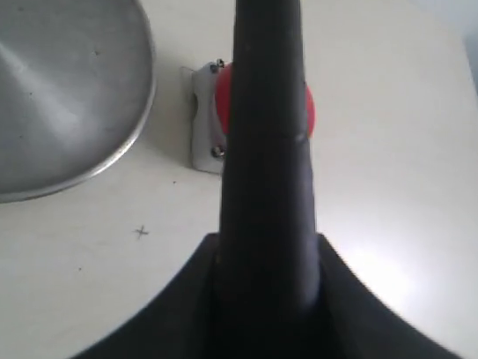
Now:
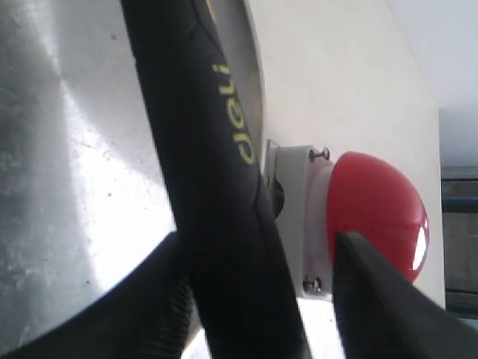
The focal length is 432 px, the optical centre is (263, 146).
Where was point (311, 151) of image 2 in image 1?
[211, 65]
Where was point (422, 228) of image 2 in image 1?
hidden
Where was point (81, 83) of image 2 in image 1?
[1, 37]
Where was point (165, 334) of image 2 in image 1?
on the gripper
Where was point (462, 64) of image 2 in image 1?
out of view
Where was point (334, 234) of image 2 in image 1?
[222, 110]
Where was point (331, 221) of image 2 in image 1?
[219, 103]
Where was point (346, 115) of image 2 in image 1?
hidden
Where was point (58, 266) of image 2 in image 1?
[2, 127]
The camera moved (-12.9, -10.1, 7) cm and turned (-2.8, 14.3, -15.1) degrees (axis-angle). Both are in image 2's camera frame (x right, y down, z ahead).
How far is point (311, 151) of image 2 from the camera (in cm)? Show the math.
Match in image 1: (211, 65)
Lens distortion: small
With the camera's turn undone = (211, 65) rotated by (2.8, -14.3, 15.1) degrees = (124, 11)
Disparity in x = 124 - 311 = -187 px
Pixels from centre = 124 - 263 = -139 px
Depth = (focal length · move right - pixels from centre · move ahead) / disparity = (432 · (-12.9) - (-139) · 7) / (-187) = (-5572.8 - (-973)) / (-187) = -4599.8 / (-187) = 24.6 cm
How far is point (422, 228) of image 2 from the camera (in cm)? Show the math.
Match in image 1: hidden, so can't triangulate
Depth ≈ 24.0 cm
